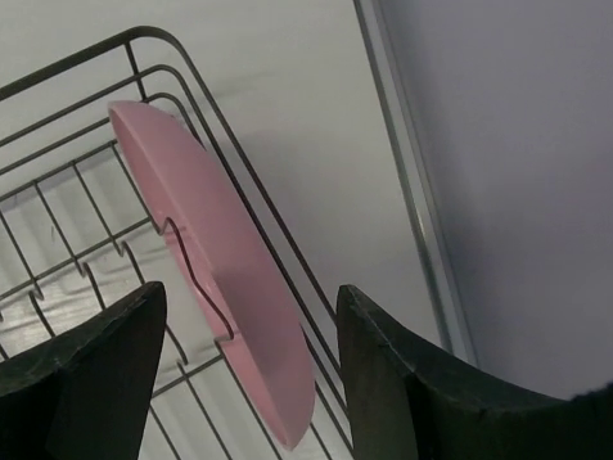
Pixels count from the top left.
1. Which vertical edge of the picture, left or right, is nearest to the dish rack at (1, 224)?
left
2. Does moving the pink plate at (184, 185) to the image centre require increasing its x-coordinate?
yes
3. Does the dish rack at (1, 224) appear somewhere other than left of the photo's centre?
no
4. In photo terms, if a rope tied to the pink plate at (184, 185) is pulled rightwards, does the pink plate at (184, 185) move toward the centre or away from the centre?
toward the centre
